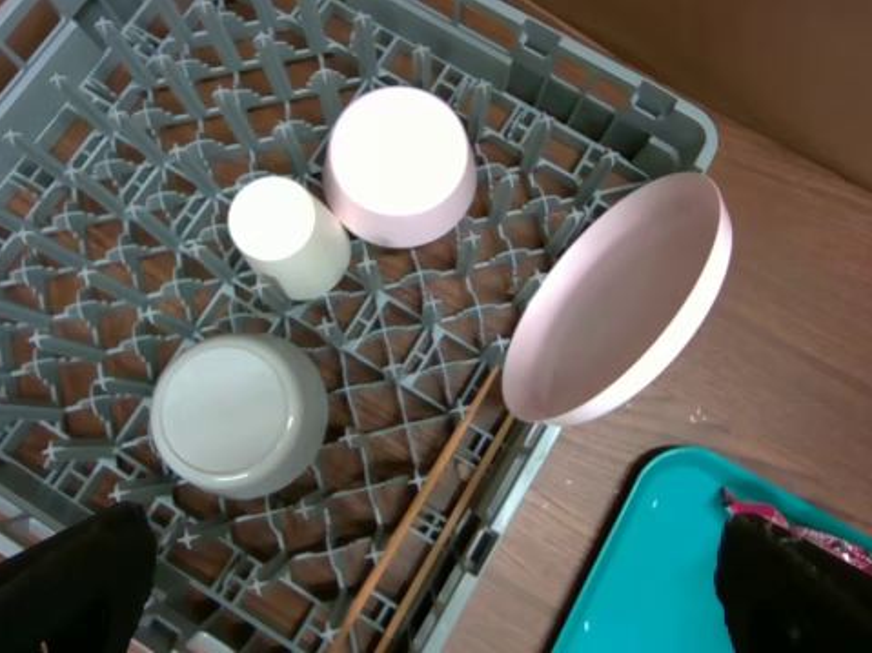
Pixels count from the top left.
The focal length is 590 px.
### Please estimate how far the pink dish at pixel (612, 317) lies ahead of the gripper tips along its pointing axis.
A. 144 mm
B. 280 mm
B. 280 mm

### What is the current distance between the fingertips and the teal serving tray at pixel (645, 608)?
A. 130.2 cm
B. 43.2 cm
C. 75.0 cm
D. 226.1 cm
B. 43.2 cm

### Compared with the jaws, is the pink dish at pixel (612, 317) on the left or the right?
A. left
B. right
B. right

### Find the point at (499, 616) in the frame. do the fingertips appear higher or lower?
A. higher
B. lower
A. higher

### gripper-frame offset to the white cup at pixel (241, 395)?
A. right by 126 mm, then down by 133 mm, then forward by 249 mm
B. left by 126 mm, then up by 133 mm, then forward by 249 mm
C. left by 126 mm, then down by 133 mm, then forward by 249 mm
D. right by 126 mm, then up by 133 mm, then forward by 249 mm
C. left by 126 mm, then down by 133 mm, then forward by 249 mm

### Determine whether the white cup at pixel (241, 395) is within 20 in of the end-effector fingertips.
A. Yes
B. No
A. Yes

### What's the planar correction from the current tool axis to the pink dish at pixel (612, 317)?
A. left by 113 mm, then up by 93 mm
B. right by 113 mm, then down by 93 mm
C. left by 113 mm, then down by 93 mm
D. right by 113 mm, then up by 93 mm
B. right by 113 mm, then down by 93 mm

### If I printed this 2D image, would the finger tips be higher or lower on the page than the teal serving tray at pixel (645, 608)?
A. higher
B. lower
A. higher

